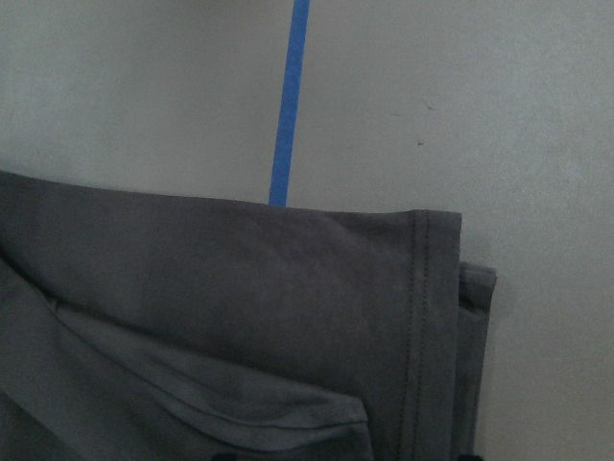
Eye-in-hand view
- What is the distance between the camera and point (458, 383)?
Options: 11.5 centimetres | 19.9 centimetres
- 19.9 centimetres
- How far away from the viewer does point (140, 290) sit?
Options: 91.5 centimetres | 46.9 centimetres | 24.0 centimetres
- 24.0 centimetres
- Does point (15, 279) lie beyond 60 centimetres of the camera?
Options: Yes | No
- No
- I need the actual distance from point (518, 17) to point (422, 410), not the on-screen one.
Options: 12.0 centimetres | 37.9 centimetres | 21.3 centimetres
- 21.3 centimetres
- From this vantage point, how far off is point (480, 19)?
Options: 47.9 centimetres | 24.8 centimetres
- 24.8 centimetres
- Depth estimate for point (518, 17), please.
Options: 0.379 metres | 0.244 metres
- 0.244 metres
